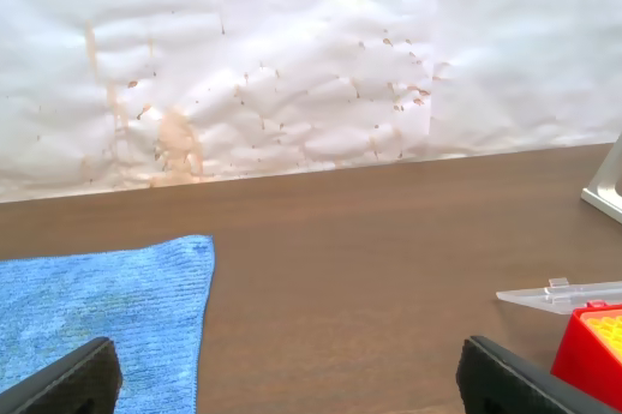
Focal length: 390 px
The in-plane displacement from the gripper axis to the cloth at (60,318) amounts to 22.2 cm to the left and 17.7 cm down.
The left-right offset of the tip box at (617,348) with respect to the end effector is 19.5 cm to the right.
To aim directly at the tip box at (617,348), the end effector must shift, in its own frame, down.
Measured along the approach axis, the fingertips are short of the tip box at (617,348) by 11.3 cm.
